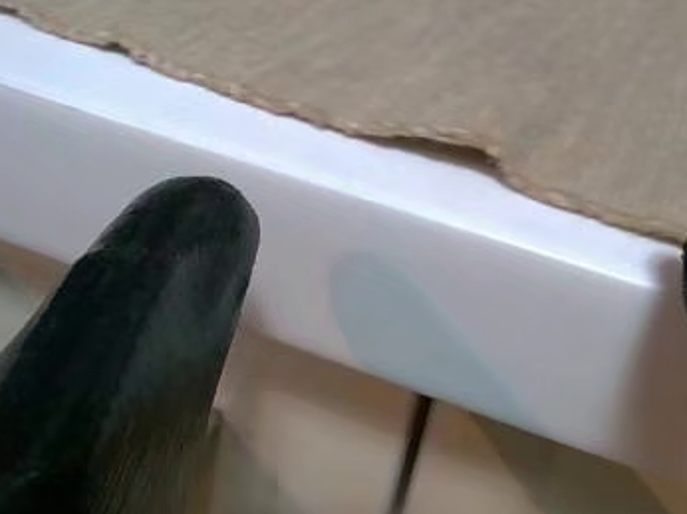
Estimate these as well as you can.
1. At what distance from the camera does point <646, 427> appear? Measure in cm.
11.8cm.
2. Of point <64, 316> and point <447, 12>, which sits deeper in the scene?
Point <447, 12>.
3. For this photo, is point <130, 409> or point <556, 16> closer to the camera?
Point <130, 409>.
4. What's the camera's distance to point <306, 40>? Measure in cm.
15.0cm.
5. What's the range from the camera to point <358, 217>? Measure in cm.
11.8cm.
6. Distance, point <447, 12> to point <646, 427>? Measure in cm.
9.8cm.
